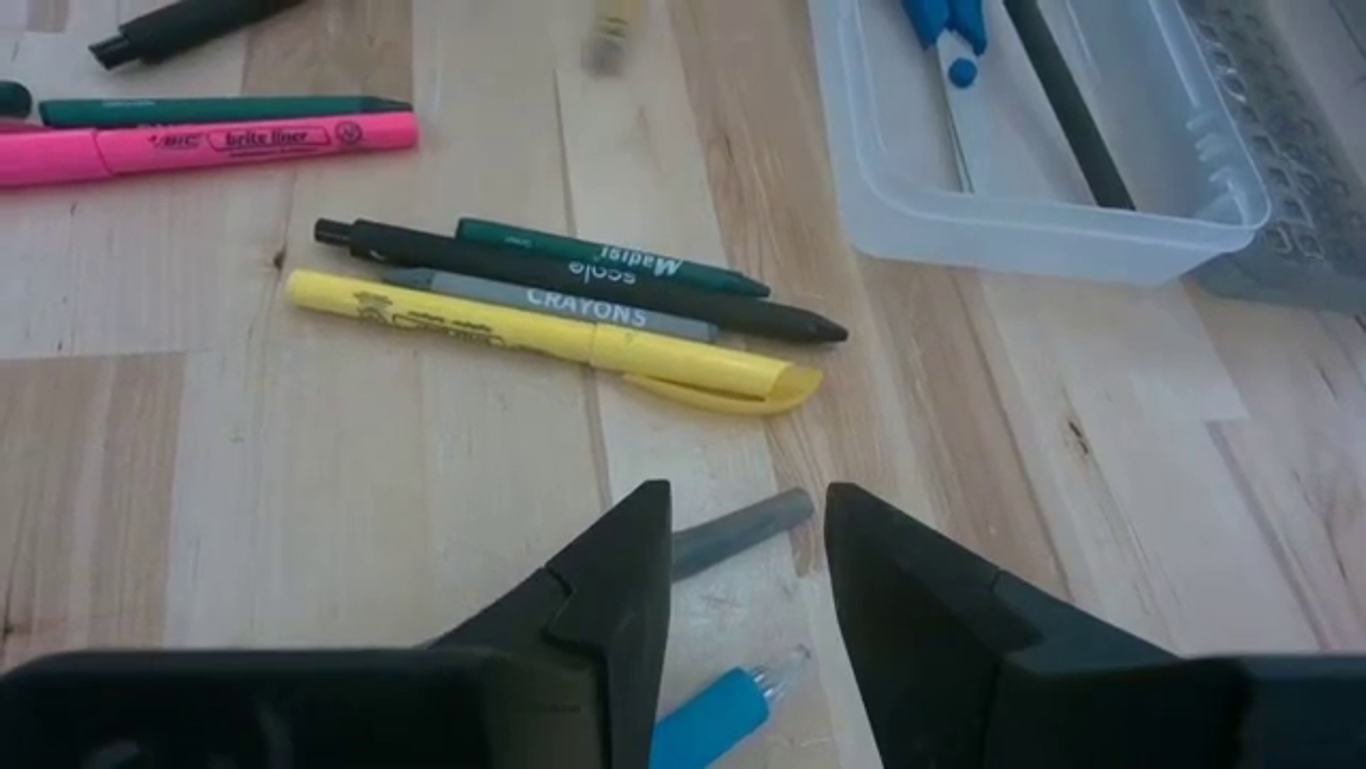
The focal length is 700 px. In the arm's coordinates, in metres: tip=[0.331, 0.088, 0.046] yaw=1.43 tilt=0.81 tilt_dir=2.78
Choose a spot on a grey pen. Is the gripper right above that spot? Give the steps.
Grey pen: at (733, 532)
Where the gripper would land: (670, 574)
Offset right in the image ≈ 0.015 m
Offset up in the image ≈ 0.010 m
Image right, in the arm's axes = (cos(yaw), sin(yaw)) = (cos(1.43), sin(1.43)) = (0.140, 0.990)
Image up, in the arm's axes = (-sin(yaw), cos(yaw)) = (-0.990, 0.140)
Move = offset right × image right + offset up × image up = 0.015 × (0.140, 0.990) + 0.010 × (-0.990, 0.140) = (-0.008, 0.016) m
Target = tip + move = (0.331, 0.088) + (-0.008, 0.016) = (0.323, 0.104) m
Distance to move = √((-0.008)² + 0.016²) = 0.018 m
Lined up (within 0.02 m)? 0.018 < 0.02, so yes
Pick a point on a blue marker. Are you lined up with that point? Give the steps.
Blue marker: at (722, 710)
Where the gripper would land: (670, 574)
Offset right in the image ≈ 0.010 m
Offset up in the image ≈ -0.030 m
Image right, in the arm's axes = (cos(yaw), sin(yaw)) = (cos(1.43), sin(1.43)) = (0.140, 0.990)
Image up, in the arm's axes = (-sin(yaw), cos(yaw)) = (-0.990, 0.140)
Move = offset right × image right + offset up × image up = 0.010 × (0.140, 0.990) + (-0.030) × (-0.990, 0.140) = (0.031, 0.006) m
Target = tip + move = (0.331, 0.088) + (0.031, 0.006) = (0.362, 0.094) m
Distance to move = √(0.031² + 0.006²) = 0.032 m
Lined up (within 0.02 m)? 0.032 ≥ 0.02, so no
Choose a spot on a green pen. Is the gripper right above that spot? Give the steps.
Green pen: at (609, 257)
Where the gripper would land: (670, 574)
Offset right in the image ≈ -0.020 m
Offset up in the image ≈ 0.082 m
Image right, in the arm's axes = (cos(yaw), sin(yaw)) = (cos(1.43), sin(1.43)) = (0.140, 0.990)
Image up, in the arm's axes = (-sin(yaw), cos(yaw)) = (-0.990, 0.140)
Move = offset right × image right + offset up × image up = -0.020 × (0.140, 0.990) + 0.082 × (-0.990, 0.140) = (-0.084, -0.008) m
Target = tip + move = (0.331, 0.088) + (-0.084, -0.008) = (0.247, 0.080) m
Distance to move = √((-0.084)² + (-0.008)²) = 0.084 m
Lined up (within 0.02 m)? 0.084 ≥ 0.02, so no
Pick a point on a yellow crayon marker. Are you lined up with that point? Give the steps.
Yellow crayon marker: at (551, 340)
Where the gripper would land: (670, 574)
Offset right in the image ≈ -0.033 m
Offset up in the image ≈ 0.056 m
Image right, in the arm's axes = (cos(yaw), sin(yaw)) = (cos(1.43), sin(1.43)) = (0.140, 0.990)
Image up, in the arm's axes = (-sin(yaw), cos(yaw)) = (-0.990, 0.140)
Move = offset right × image right + offset up × image up = -0.033 × (0.140, 0.990) + 0.056 × (-0.990, 0.140) = (-0.060, -0.025) m
Target = tip + move = (0.331, 0.088) + (-0.060, -0.025) = (0.271, 0.063) m
Distance to move = √((-0.060)² + (-0.025)²) = 0.065 m
Lined up (within 0.02 m)? 0.065 ≥ 0.02, so no
